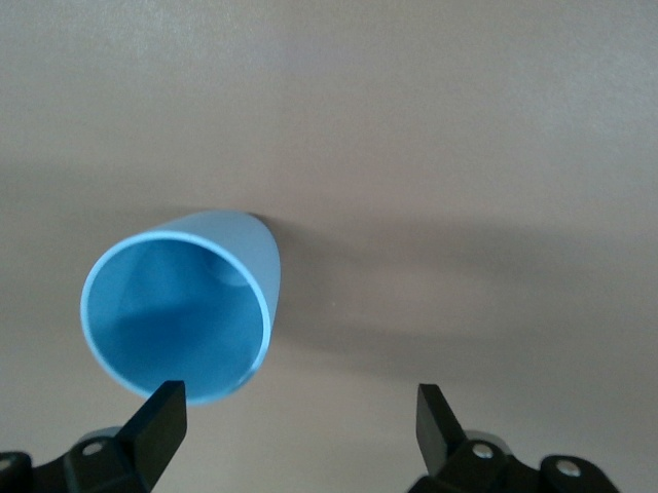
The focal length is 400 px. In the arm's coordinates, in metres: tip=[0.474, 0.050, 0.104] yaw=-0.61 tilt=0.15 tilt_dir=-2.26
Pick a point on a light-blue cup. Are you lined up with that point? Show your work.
Light-blue cup: pixel (179, 300)
Spot straight below the gripper: (315, 294)
Offset right in the image ≈ -0.079 m
Offset up in the image ≈ 0.010 m
Image right, in the arm's axes = (cos(yaw), sin(yaw)) = (cos(-0.61), sin(-0.61)) = (0.820, -0.573)
Image up, in the arm's axes = (-sin(yaw), cos(yaw)) = (0.573, 0.820)
Move = offset right × image right + offset up × image up = -0.079 × (0.820, -0.573) + 0.010 × (0.573, 0.820) = (-0.059, 0.053) m
Goal = tip + move = (0.474, 0.050) + (-0.059, 0.053) = (0.415, 0.103) m
Distance to move = √((-0.059)² + 0.053²) = 0.079 m
Lined up (within 0.02 m)? 0.079 ≥ 0.02, so no
